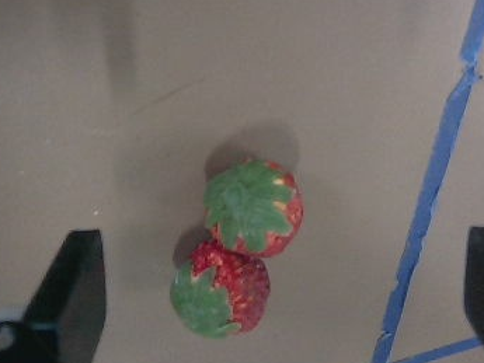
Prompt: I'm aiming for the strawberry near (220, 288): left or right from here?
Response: left

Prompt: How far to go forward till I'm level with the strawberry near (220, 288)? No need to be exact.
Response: 0.04 meters

